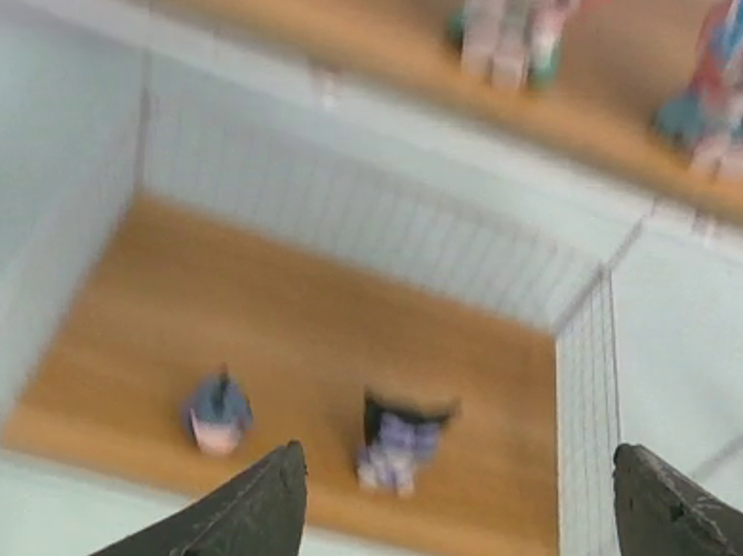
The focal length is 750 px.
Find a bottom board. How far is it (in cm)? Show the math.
Pixel: (189, 294)
Edges: (65, 319), (557, 449)
Span in pixels = √((557 - 65)² + (449 - 319)²) = 509 px
True span ≈ 28.7 cm
Distance = focal length · true span / span in pixels = 750 · 28.7 / 509 = 42.3 cm
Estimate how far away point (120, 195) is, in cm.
45.0
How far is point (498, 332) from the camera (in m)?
0.510
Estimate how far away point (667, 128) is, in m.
0.234
